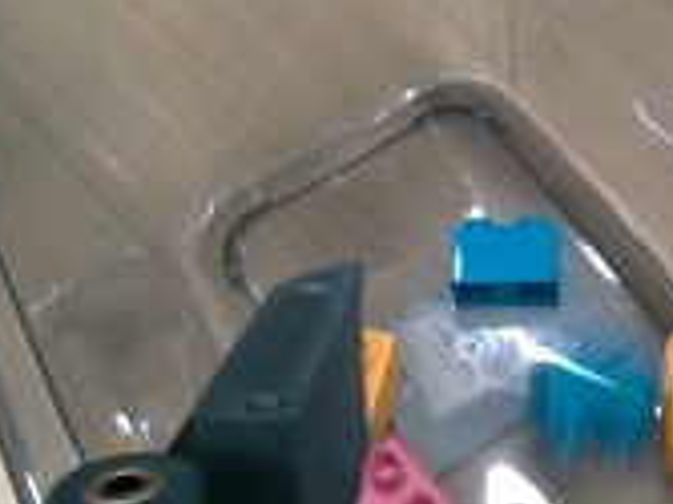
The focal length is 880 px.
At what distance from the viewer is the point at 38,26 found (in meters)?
0.240

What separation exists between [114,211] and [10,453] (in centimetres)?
13.9

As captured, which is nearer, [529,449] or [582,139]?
[529,449]

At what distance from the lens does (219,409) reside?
75 millimetres

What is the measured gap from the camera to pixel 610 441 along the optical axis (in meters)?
0.235

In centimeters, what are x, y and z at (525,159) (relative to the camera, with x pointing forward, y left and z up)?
(29.0, -6.4, 3.1)

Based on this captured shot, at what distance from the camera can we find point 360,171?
0.996 feet

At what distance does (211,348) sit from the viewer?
279 millimetres

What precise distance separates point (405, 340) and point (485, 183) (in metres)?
0.062

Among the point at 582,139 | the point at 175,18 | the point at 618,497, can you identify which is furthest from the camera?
the point at 582,139

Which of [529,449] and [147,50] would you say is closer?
[529,449]

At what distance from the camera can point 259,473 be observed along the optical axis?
74 millimetres

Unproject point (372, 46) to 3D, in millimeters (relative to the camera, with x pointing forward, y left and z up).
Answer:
(301, -14, 69)

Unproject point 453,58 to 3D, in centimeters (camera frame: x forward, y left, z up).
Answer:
(31.4, -4.3, 6.9)

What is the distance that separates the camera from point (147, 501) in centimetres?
6.9

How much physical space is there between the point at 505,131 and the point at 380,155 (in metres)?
0.044

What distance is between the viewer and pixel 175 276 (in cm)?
29.3

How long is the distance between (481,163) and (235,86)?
0.083 m

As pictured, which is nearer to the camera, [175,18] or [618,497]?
[618,497]

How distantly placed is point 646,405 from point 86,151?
0.171 metres

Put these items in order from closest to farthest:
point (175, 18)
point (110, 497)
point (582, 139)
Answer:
point (110, 497) < point (175, 18) < point (582, 139)

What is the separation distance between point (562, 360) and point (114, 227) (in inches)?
5.22

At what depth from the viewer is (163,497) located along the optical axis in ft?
0.226
